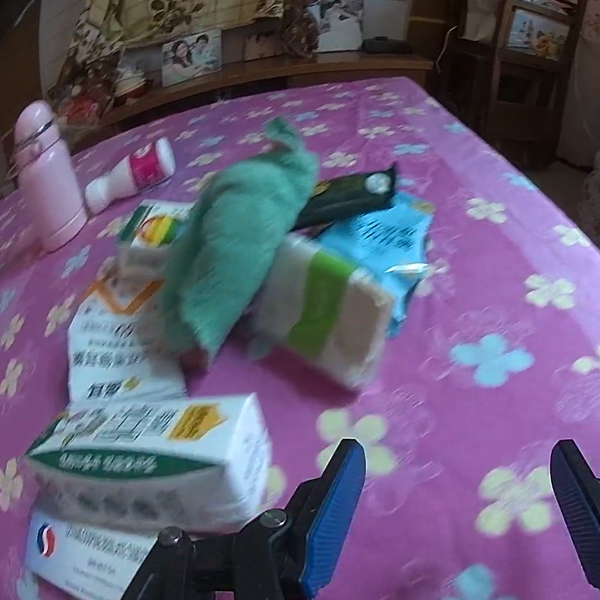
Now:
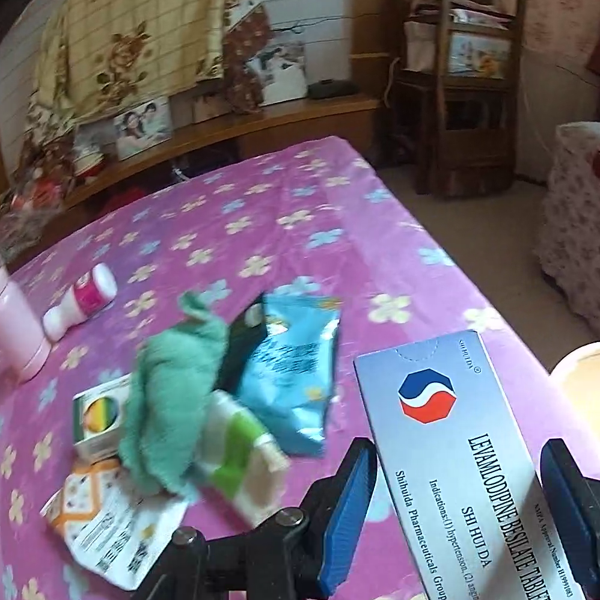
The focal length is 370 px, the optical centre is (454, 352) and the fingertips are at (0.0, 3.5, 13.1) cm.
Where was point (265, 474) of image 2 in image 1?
[367, 315]
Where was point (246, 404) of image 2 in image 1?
[333, 248]
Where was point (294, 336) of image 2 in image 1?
[385, 217]
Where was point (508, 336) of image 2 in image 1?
[595, 255]
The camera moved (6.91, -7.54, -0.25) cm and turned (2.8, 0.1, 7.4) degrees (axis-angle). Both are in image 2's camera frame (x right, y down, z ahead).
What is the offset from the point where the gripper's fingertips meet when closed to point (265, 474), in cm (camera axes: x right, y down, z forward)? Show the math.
Same point in image 1: (367, 315)
Lens distortion: too large to triangulate
Depth ≈ 17.9 cm
Right of the camera ≈ -10.6 cm
Down from the camera ≈ 6.8 cm
From the fingertips = (right, down, depth) − fingertips = (-10.6, 6.8, 17.9) − (0.0, 3.5, 13.1) = (-10.6, 3.3, 4.8) cm
Between the fingers? no
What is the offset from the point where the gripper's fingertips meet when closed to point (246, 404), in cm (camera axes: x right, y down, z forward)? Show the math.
Same point in image 1: (333, 248)
Lens distortion: too large to triangulate
Depth ≈ 21.3 cm
Right of the camera ≈ -13.6 cm
Down from the camera ≈ 3.4 cm
From the fingertips = (right, down, depth) − fingertips = (-13.6, 3.4, 21.3) − (0.0, 3.5, 13.1) = (-13.6, -0.1, 8.2) cm
Between the fingers? no
